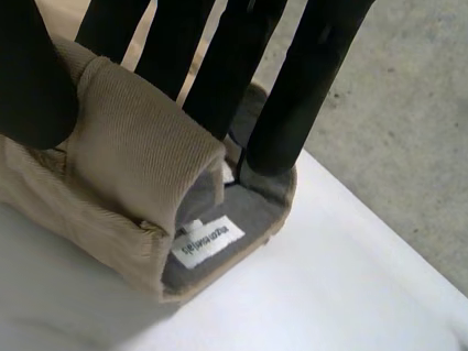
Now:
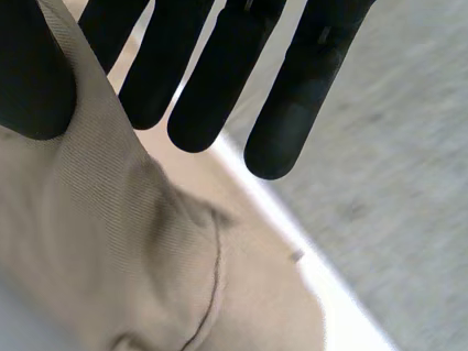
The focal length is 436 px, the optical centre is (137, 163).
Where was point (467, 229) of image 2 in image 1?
[443, 95]
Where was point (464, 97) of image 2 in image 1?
out of view
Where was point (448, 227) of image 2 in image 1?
[425, 96]
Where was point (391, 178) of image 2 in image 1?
[365, 58]
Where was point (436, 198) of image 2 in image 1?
[411, 70]
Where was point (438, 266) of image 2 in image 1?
[419, 137]
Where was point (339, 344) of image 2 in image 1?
[333, 225]
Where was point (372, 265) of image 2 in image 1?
[356, 149]
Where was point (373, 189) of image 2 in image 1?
[348, 73]
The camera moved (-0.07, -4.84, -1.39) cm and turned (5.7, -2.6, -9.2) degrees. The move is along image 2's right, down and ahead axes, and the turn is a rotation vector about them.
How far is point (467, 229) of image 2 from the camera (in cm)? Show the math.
Same point in image 1: (443, 95)
Lens distortion: too large to triangulate
Depth by eye ~ 50.5 cm
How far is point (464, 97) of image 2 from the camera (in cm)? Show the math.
Same point in image 1: out of view, so can't triangulate
Depth by eye ~ 50.6 cm
